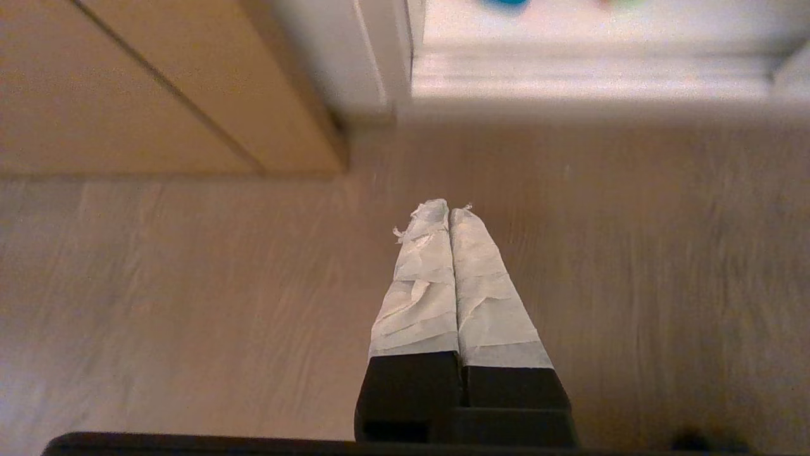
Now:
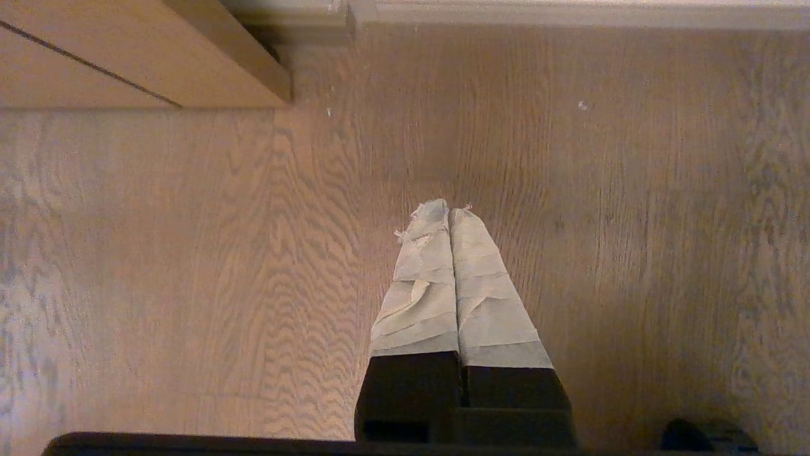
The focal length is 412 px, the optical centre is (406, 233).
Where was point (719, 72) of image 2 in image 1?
[673, 147]
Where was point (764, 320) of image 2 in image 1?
[746, 346]
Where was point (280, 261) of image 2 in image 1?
[328, 291]
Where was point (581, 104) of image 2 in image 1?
[567, 167]
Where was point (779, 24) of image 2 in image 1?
[711, 114]
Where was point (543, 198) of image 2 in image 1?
[542, 241]
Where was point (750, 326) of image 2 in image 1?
[734, 351]
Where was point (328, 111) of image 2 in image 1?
[374, 176]
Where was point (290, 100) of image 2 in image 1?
[346, 167]
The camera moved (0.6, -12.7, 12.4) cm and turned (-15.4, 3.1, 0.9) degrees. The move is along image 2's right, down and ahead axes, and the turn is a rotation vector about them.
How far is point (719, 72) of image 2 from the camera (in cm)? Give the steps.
Same point in image 1: (673, 147)
Lens distortion: small
Corrected for the turn = (673, 147) rotated by (15.4, -3.1, -0.9) degrees = (664, 22)
Parallax in x = 664 − 719 = -55 px
Pixels from centre = 664 − 406 = 258 px
Depth = (focal length × move right − pixels from centre × move ahead) / parallax = (412 × 0.6 − 258 × 12.4) / (-55) = (247.2 − 3199.2) / (-55) = -2952 / (-55) = 53.7 cm
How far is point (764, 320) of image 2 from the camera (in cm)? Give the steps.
Same point in image 1: (746, 346)
Lens distortion: small
Corrected for the turn = (746, 346) rotated by (15.4, -3.1, -0.9) degrees = (701, 226)
Parallax in y = 226 − 320 = -94 px
Pixels from centre = 226 − 233 = -7 px
Depth = (focal length × move down − pixels from centre × move ahead) / parallax = (412 × (-12.7) − (-7) × 12.4) / (-94) = (-5232.4 − (-86.8)) / (-94) = -5145.6 / (-94) = 54.7 cm
